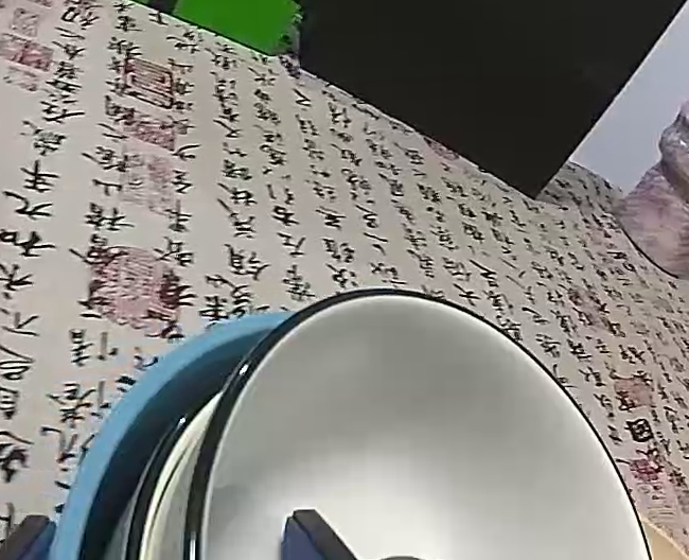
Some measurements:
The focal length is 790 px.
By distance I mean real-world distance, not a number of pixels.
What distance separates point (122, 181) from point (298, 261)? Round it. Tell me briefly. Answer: My estimate is 11 centimeters.
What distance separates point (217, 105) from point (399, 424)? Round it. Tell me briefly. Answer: My estimate is 40 centimeters.
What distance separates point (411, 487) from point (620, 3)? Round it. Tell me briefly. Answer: My estimate is 59 centimeters.
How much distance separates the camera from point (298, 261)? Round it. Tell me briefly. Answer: I'd say 44 centimeters.
